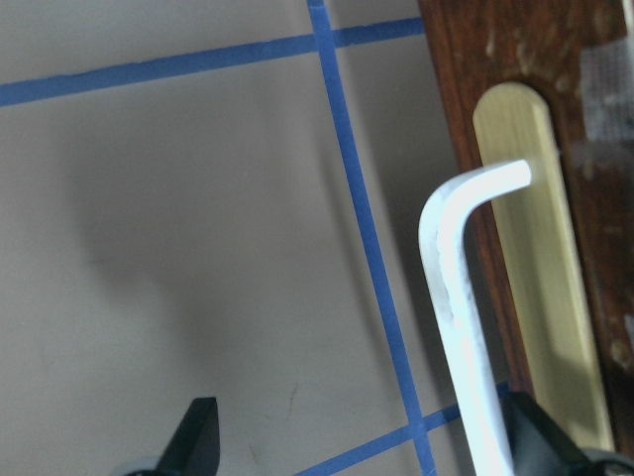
viewer distance to point column 39, row 146:
221 mm
depth reading for point column 282, row 17:
253 mm
d(point column 29, row 353, point column 589, row 394):
241 mm
point column 457, row 298 or point column 29, row 353 farther away:
point column 29, row 353
depth at point column 176, row 395:
248 mm
point-to-point distance point column 39, row 146–point column 282, row 17:
142 mm
